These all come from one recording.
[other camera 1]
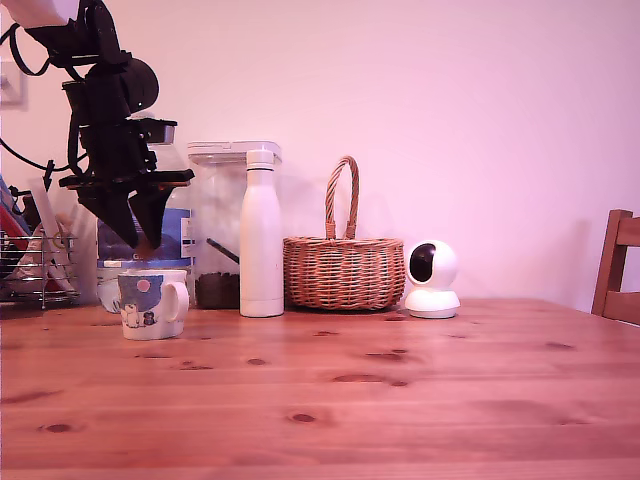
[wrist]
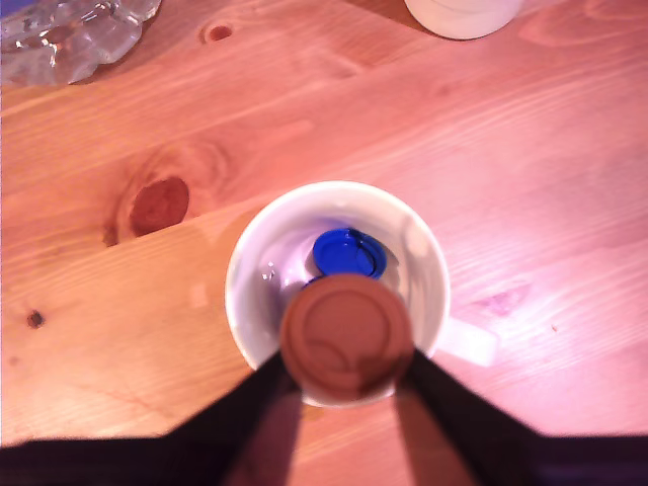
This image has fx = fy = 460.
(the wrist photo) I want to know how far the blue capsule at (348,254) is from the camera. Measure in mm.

Roughly 235 millimeters.

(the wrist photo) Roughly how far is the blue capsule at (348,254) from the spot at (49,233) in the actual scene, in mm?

Straight line: 173 millimeters.

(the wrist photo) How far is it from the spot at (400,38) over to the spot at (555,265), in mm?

Close to 151 millimeters.

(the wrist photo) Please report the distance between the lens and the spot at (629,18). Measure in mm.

Looks like 255 millimeters.

